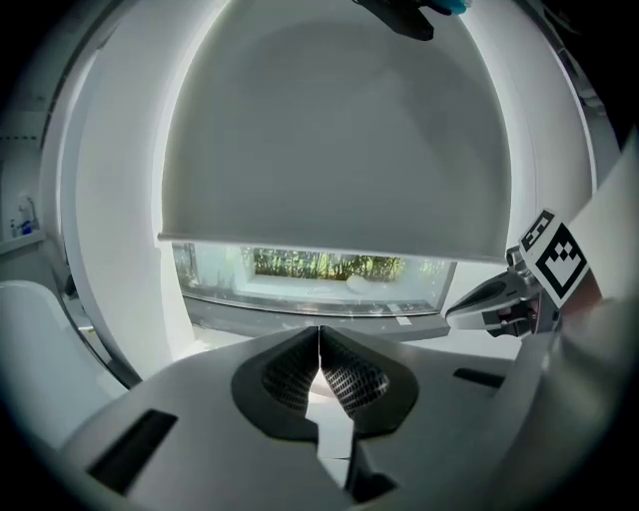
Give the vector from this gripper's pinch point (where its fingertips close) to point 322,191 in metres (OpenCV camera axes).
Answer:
(-0.003, -0.145, 0.099)

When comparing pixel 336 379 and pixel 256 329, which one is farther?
pixel 256 329

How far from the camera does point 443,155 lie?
18.4cm

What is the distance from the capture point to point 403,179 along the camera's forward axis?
0.201 m

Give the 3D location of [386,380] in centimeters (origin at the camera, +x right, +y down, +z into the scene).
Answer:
(2.7, 5.1, 4.7)

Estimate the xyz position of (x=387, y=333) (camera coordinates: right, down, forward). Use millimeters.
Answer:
(206, 241, 401)

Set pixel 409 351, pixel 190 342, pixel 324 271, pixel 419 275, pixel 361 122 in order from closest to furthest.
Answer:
pixel 409 351 → pixel 361 122 → pixel 190 342 → pixel 419 275 → pixel 324 271

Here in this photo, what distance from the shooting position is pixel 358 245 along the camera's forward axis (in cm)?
22.6

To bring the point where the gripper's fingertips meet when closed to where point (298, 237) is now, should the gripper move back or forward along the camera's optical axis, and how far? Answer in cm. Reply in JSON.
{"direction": "forward", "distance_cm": 11.5}

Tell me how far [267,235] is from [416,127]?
0.300m

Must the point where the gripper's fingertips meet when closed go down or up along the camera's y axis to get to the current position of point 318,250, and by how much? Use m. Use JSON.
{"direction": "up", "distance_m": 0.060}

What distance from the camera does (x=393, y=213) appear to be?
0.705 ft

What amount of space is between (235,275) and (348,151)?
64.7 cm

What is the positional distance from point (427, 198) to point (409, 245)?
8.4cm

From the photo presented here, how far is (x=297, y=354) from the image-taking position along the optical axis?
79 millimetres

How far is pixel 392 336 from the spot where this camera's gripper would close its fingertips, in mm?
418

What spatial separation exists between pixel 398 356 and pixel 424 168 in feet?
0.870

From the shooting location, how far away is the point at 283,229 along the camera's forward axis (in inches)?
8.76

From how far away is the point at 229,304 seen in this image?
0.465m

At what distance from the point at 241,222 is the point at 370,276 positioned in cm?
70.3

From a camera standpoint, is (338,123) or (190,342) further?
(190,342)

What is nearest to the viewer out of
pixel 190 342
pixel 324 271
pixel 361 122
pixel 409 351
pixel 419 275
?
pixel 409 351

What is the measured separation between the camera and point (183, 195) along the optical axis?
8.30 inches

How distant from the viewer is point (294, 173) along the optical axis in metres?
0.203

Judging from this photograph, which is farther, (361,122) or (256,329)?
(256,329)

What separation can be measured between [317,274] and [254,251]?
364mm

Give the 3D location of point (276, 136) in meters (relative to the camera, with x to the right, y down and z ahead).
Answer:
(-0.065, -0.177, 0.188)
